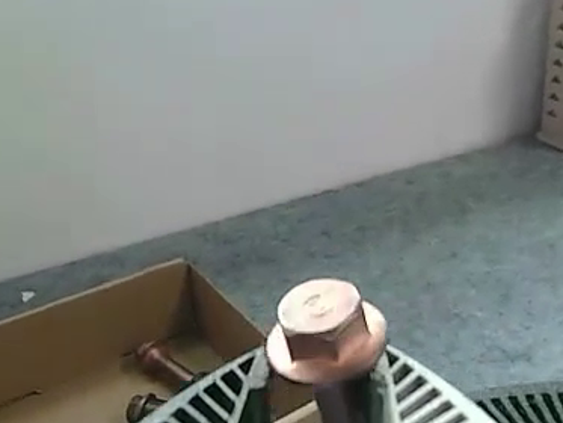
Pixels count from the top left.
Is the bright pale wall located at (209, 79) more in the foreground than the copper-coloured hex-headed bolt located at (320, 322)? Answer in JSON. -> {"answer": false}
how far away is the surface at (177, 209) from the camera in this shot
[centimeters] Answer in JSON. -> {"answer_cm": 53.7}
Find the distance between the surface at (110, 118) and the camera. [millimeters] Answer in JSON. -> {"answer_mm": 486}
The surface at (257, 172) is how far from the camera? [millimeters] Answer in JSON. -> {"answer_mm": 557}
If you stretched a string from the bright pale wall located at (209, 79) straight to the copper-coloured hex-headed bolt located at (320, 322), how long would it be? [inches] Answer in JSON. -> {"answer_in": 16.5}
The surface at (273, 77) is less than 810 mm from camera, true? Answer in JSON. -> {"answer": true}
